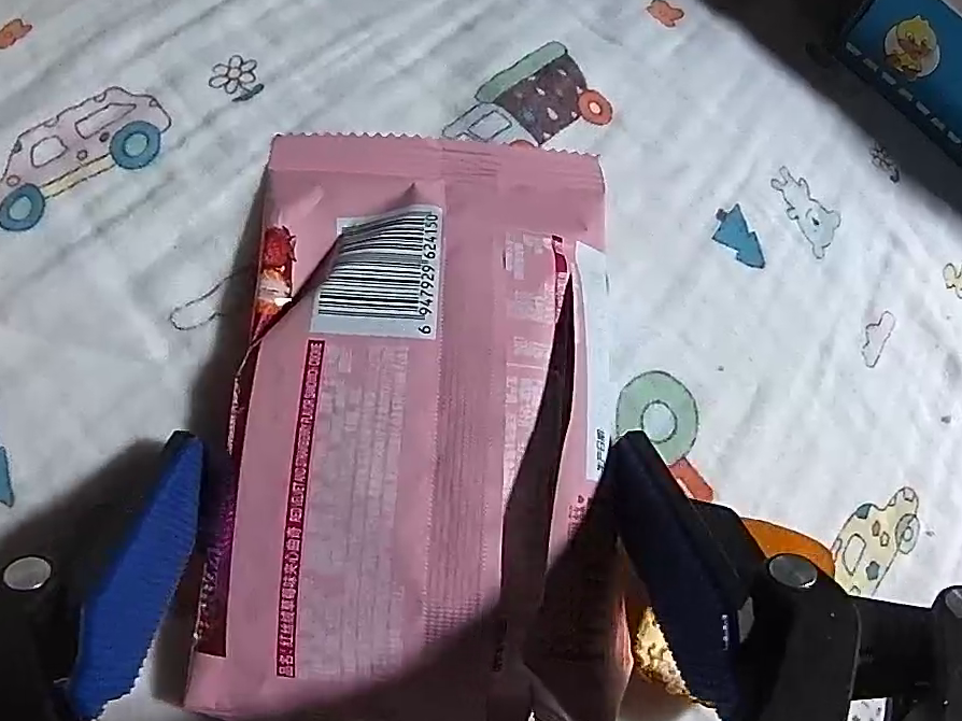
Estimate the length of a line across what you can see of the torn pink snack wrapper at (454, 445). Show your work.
Physical size ≈ 6.5 cm
Opposite edges: (232, 415), (601, 466)
Size in the image = sqrt((601 - 232)^2 + (466 - 415)^2) = 373 px
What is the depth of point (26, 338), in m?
0.12
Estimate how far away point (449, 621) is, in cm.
9.5
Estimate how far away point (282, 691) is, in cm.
9.3
